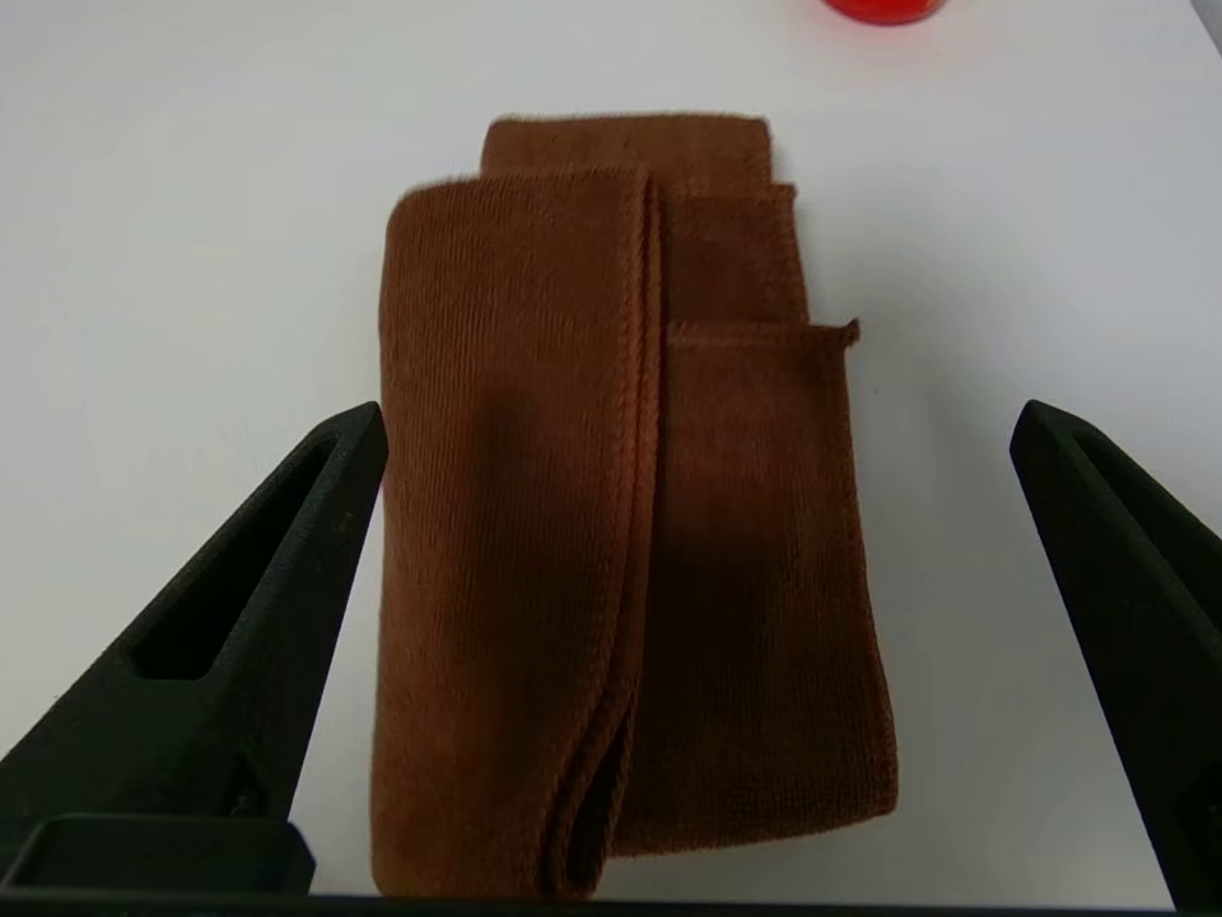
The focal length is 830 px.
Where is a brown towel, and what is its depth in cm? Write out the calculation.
Pixel: (531, 250)
Endpoints: (614, 118), (635, 853)
Size in pixels = √((635 − 614)² + (853 − 118)²) = 735 px
Physical size ≈ 17.4 cm
Depth = focal length × physical size / size in pixels = 830 × 17.4 / 735 = 19.6 cm
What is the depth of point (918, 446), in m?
0.224
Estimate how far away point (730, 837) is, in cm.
16.3
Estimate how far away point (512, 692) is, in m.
0.159
